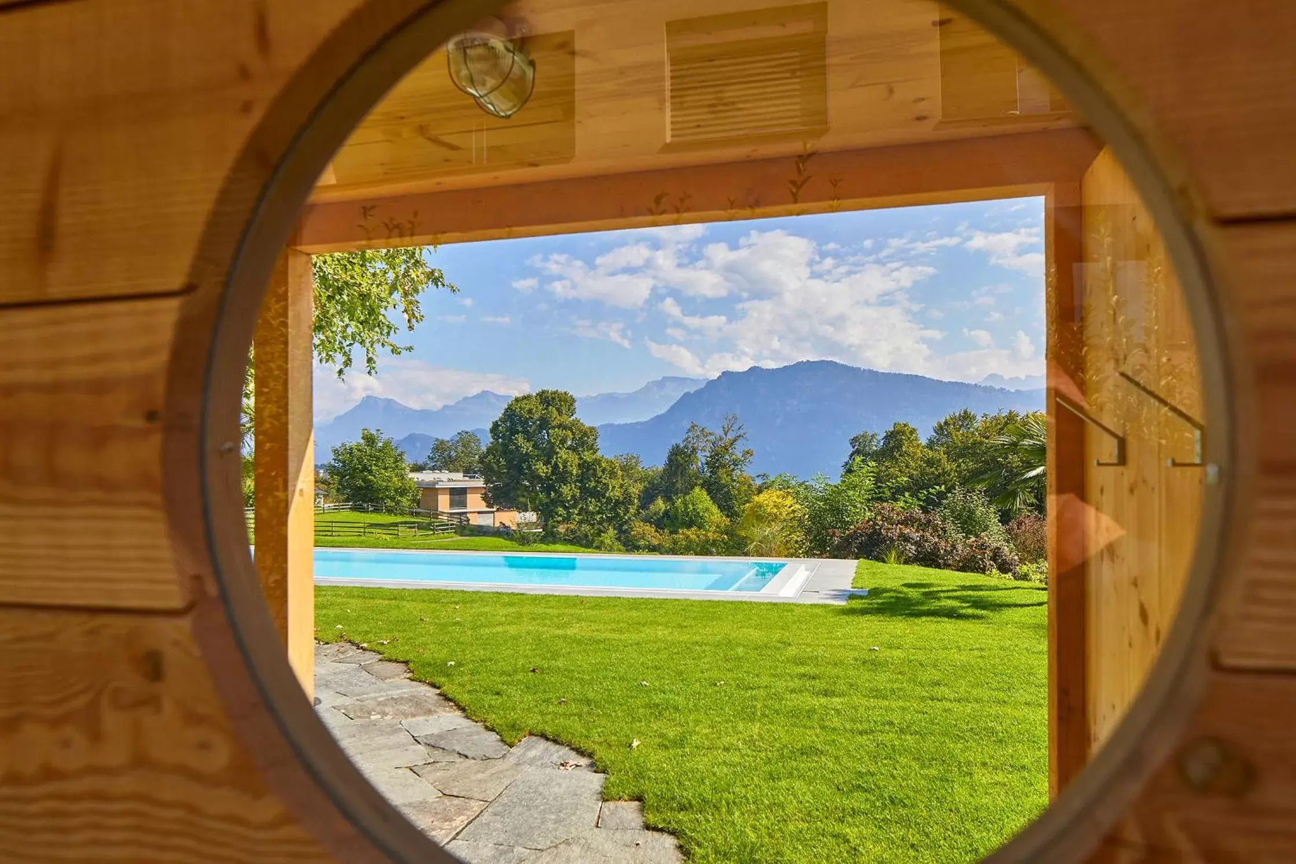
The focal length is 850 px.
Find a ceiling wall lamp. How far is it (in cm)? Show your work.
Location: (492, 67)
Edges: (467, 31), (520, 109)
Size in pixels = √((520 − 467)² + (109 − 31)²) = 94 px
Real size ≈ 22.0 cm
Distance = focal length × real size ÷ size in pixels = 850 × 22.0 ÷ 94 = 198.9 cm
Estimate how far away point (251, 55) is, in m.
0.99
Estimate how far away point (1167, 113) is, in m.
0.91
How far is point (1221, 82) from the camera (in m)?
0.90
